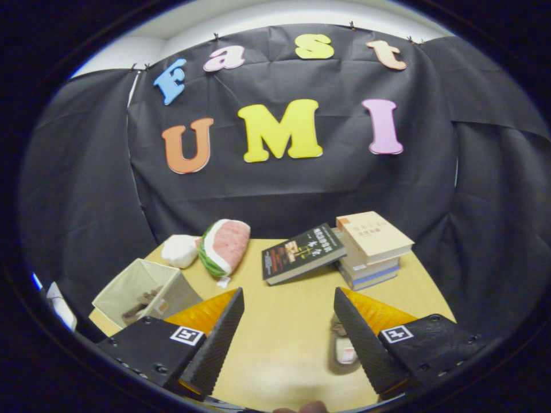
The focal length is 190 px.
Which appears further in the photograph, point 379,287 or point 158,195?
point 158,195

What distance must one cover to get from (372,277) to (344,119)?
719 millimetres

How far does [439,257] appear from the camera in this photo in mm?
687

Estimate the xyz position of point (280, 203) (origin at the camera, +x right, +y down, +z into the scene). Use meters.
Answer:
(0.025, -0.014, 0.861)

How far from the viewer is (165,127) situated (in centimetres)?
82.4

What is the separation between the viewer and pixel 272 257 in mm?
590

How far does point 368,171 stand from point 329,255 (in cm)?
50.0

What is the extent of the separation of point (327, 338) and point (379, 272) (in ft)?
0.88

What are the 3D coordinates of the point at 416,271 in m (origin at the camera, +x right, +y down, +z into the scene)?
(0.451, 0.242, 0.431)

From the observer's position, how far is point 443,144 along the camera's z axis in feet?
1.94

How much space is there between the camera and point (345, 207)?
2.689ft

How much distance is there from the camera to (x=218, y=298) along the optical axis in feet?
0.40

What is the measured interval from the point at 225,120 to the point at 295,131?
1.125 feet

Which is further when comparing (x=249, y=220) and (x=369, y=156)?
(x=249, y=220)

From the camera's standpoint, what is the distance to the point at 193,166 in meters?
0.88

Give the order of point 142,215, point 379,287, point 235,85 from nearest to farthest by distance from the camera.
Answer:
1. point 379,287
2. point 235,85
3. point 142,215

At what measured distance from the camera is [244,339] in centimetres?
32.3

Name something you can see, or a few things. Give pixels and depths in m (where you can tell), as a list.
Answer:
- table [283, 321]: 0.377 m
- storage box [139, 289]
- watermelon cushion [224, 245]: 0.587 m
